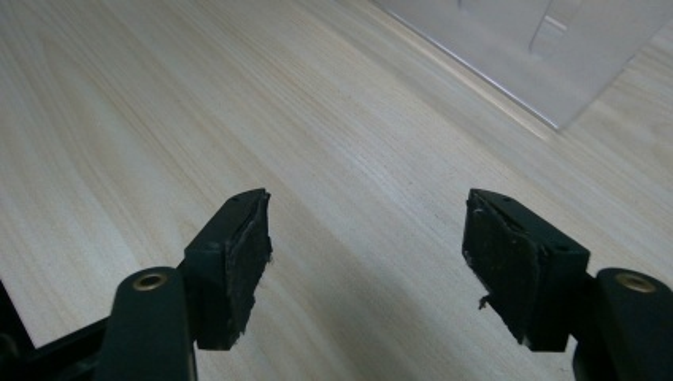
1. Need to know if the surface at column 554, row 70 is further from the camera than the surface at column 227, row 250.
Yes
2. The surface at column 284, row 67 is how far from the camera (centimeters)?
18.8
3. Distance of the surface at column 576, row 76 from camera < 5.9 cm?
No
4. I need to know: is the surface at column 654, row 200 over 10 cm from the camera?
Yes
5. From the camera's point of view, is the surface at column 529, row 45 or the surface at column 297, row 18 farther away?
surface at column 297, row 18
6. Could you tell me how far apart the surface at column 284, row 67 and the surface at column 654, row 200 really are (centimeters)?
18.9
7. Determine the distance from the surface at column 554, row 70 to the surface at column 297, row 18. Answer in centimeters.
14.0
